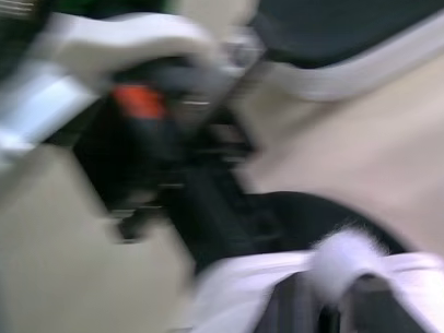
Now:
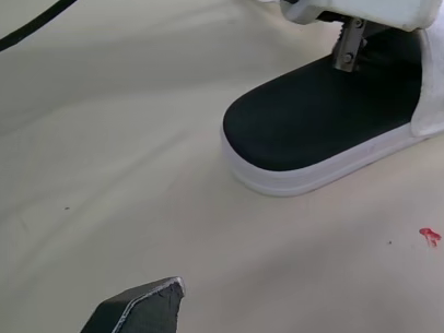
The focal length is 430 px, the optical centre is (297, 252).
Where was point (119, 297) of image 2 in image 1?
on the gripper
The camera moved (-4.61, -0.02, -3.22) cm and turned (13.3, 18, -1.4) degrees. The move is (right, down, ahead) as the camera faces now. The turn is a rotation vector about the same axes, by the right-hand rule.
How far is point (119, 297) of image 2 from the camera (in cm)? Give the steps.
Match in image 1: it moves with the camera, so can't triangulate
Depth ≈ 8.2 cm
